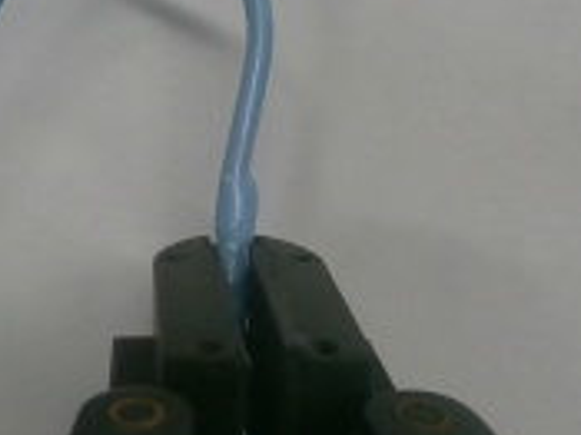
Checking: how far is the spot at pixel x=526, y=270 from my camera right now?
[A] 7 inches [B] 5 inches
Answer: [B]
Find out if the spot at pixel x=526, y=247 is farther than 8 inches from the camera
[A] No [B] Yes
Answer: [A]
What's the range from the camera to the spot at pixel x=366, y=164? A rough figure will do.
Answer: 5 inches
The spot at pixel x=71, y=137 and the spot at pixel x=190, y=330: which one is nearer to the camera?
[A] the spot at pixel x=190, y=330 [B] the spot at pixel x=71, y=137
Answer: [A]
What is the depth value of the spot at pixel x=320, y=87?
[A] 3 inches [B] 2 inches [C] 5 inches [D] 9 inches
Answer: [C]
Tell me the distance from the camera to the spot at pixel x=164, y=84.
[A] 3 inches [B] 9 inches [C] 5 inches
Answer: [C]
